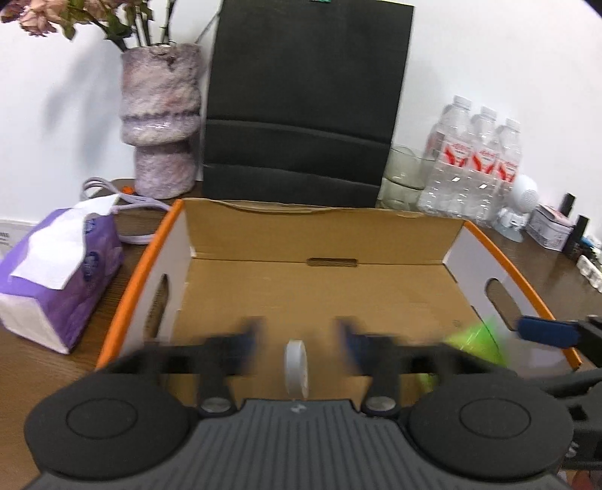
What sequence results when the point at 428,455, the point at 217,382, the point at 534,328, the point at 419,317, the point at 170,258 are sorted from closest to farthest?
1. the point at 428,455
2. the point at 217,382
3. the point at 534,328
4. the point at 170,258
5. the point at 419,317

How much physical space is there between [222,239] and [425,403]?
0.844 feet

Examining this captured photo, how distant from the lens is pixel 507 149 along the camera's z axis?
390mm

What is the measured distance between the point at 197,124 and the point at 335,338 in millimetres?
350

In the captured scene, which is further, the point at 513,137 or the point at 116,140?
the point at 116,140

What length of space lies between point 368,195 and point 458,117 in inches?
8.87

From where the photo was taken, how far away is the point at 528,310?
0.648ft

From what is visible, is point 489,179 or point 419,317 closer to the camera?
point 419,317

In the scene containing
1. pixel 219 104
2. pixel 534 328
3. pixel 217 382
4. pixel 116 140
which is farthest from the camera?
pixel 116 140

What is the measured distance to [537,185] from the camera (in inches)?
18.34

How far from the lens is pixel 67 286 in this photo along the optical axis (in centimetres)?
16.3

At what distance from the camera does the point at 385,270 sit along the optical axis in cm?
31.7

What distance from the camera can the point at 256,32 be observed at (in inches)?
10.69

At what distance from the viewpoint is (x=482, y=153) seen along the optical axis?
0.392 metres

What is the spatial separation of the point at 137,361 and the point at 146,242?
264mm

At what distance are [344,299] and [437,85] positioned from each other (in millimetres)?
402

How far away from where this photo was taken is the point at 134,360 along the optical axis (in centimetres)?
7.8

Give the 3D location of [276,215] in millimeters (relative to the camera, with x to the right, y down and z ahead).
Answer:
(-23, -38, 274)

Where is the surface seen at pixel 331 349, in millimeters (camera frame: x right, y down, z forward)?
(26, 79, 222)

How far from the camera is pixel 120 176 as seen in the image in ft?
1.593

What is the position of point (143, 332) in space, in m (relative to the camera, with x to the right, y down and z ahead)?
(-0.100, 0.050, 0.155)

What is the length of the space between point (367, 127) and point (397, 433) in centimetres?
35.2

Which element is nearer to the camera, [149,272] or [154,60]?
[149,272]
